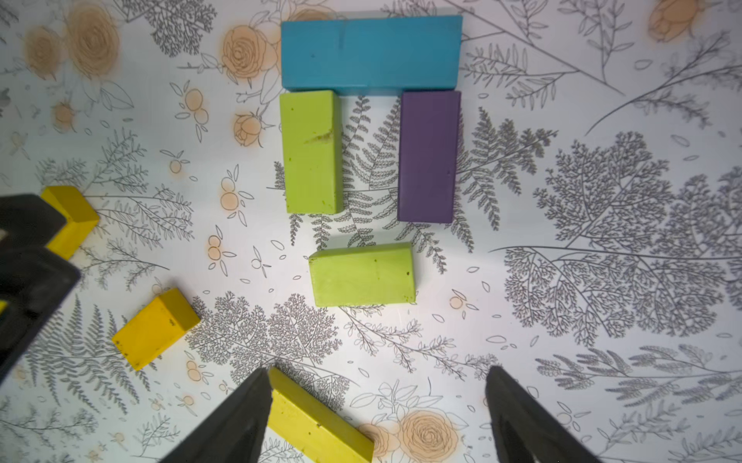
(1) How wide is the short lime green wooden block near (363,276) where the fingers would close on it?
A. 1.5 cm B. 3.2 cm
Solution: B
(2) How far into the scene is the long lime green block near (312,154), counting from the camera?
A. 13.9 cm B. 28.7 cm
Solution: A
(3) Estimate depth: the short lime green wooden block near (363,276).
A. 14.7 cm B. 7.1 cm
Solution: A
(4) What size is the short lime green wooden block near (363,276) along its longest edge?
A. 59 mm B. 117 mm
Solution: A
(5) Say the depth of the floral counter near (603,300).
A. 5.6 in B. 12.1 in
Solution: A
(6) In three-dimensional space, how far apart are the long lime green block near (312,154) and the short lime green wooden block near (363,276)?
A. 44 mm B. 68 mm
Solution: B
